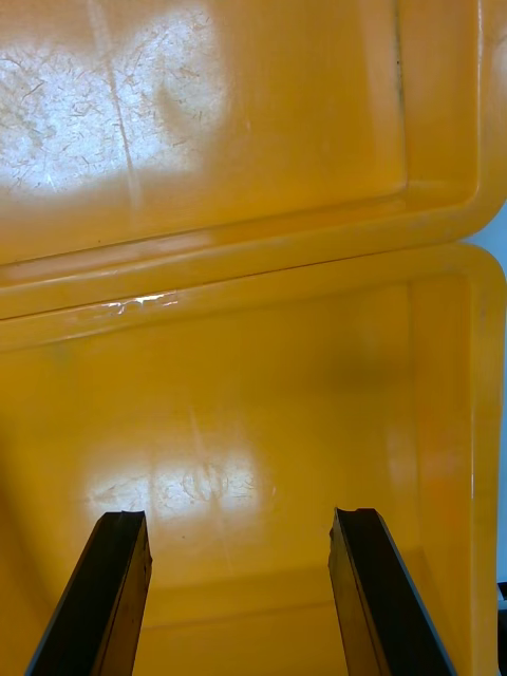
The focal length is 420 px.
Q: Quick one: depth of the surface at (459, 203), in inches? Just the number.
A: 6.9
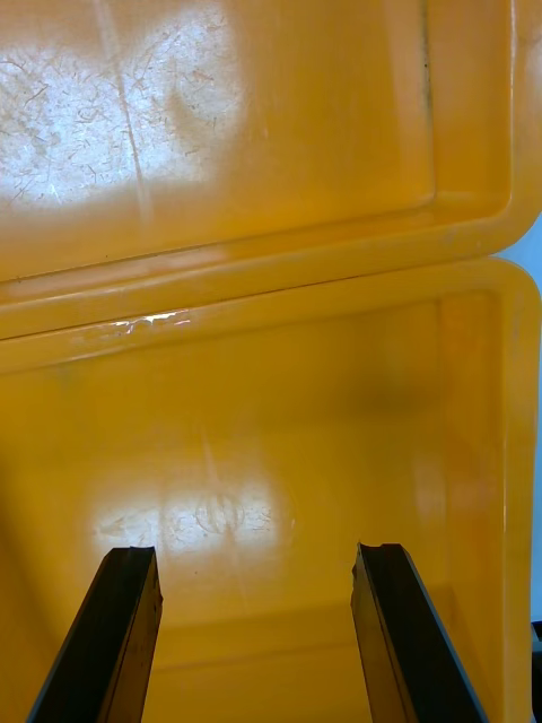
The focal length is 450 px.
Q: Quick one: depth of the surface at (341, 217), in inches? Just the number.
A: 9.3
